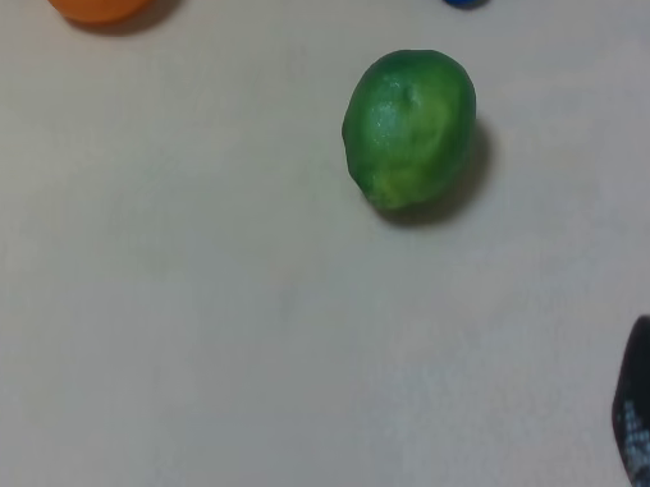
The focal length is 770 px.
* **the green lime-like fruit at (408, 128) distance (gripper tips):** 25.1 cm
